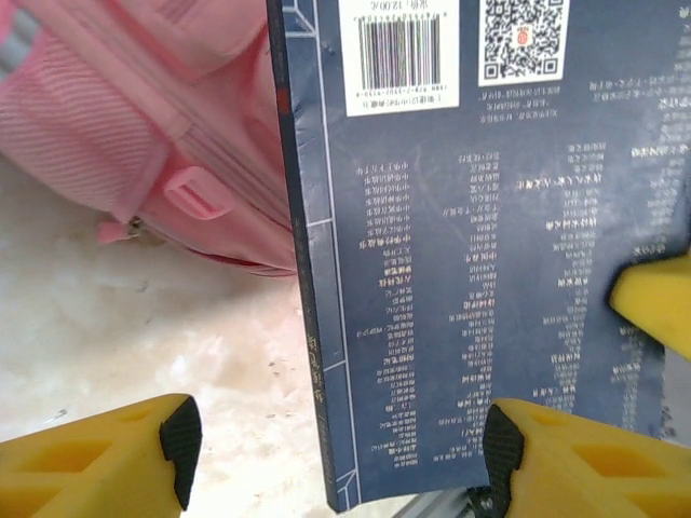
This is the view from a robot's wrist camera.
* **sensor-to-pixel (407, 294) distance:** 14.6 cm
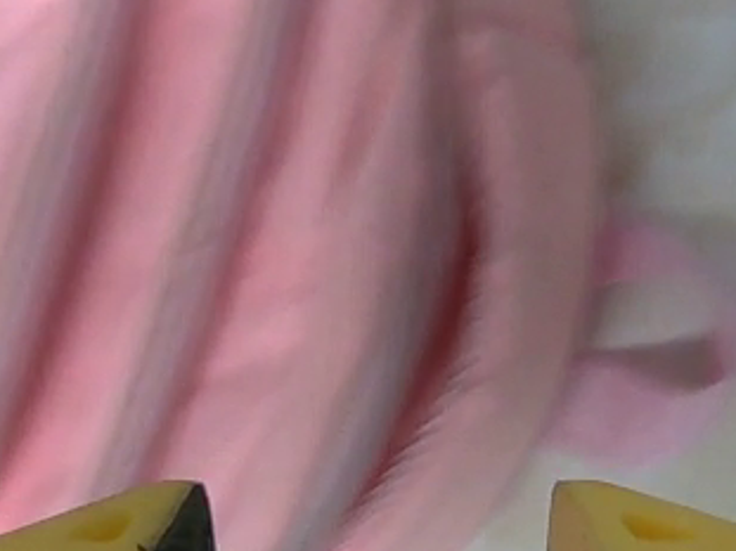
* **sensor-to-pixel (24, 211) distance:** 20.1 cm
